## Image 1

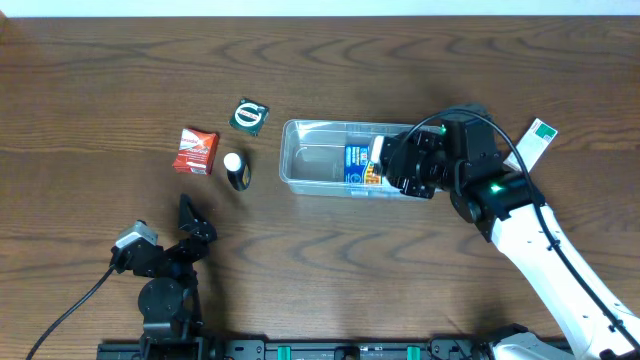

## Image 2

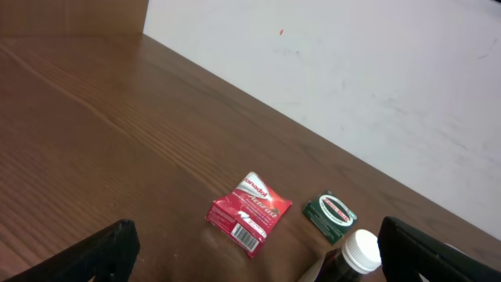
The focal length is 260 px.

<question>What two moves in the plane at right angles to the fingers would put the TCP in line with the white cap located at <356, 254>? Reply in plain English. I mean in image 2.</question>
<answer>8.4 centimetres to the right and 9.9 centimetres down in the gripper's frame.</answer>
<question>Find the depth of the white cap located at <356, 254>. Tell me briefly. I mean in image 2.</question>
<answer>That's 20.3 centimetres.</answer>
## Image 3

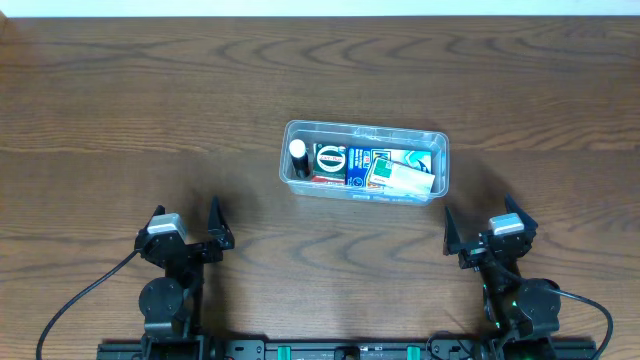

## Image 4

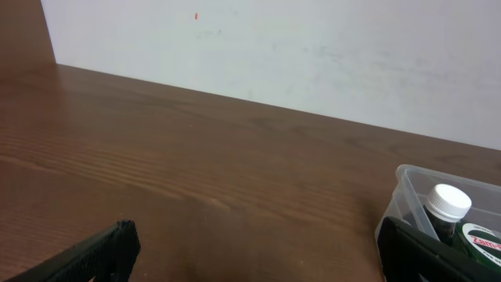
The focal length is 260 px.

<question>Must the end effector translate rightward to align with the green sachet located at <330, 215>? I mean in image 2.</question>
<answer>Yes</answer>
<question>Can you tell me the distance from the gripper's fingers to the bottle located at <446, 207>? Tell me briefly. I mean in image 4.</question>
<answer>The bottle located at <446, 207> is 21.3 centimetres away.</answer>
